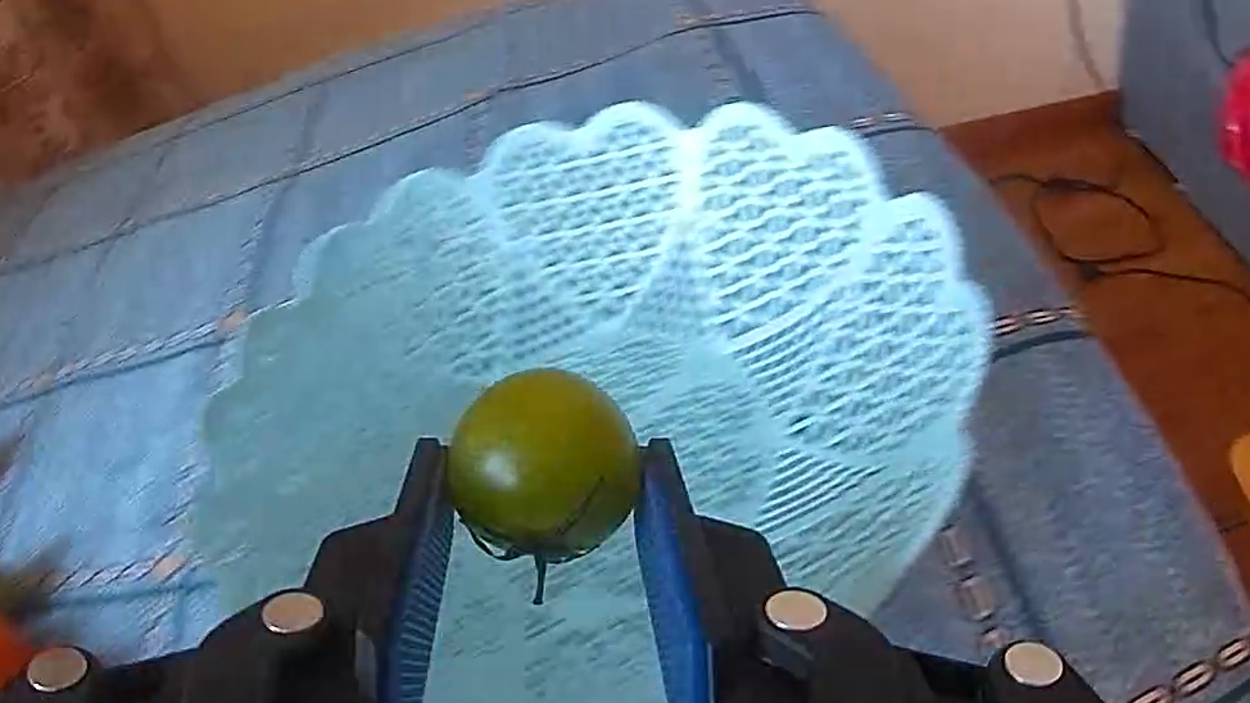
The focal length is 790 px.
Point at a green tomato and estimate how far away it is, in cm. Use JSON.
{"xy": [543, 467], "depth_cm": 10.9}
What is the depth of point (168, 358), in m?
0.34
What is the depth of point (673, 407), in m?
0.23
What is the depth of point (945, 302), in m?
0.17
